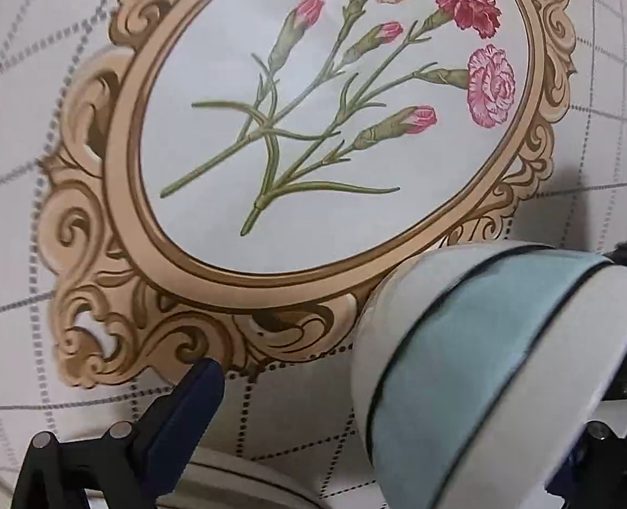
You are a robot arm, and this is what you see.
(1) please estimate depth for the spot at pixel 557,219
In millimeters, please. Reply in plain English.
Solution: About 157mm from the camera.
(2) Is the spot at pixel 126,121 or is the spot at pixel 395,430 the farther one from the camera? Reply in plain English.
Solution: The spot at pixel 126,121 is further.
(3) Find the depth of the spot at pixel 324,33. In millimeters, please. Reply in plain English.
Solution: Estimated at 110mm.
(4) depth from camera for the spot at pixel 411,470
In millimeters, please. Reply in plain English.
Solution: 62mm.
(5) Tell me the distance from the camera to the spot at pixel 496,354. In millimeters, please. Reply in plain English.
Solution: The spot at pixel 496,354 sits about 57mm away.
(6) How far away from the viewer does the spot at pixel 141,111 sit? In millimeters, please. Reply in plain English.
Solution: Roughly 104mm from the viewpoint.
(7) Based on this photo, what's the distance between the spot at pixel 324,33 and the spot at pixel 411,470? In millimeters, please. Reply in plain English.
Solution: Somewhere around 149mm.
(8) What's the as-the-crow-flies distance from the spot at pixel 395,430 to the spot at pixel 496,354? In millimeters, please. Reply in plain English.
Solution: I'd say 33mm.
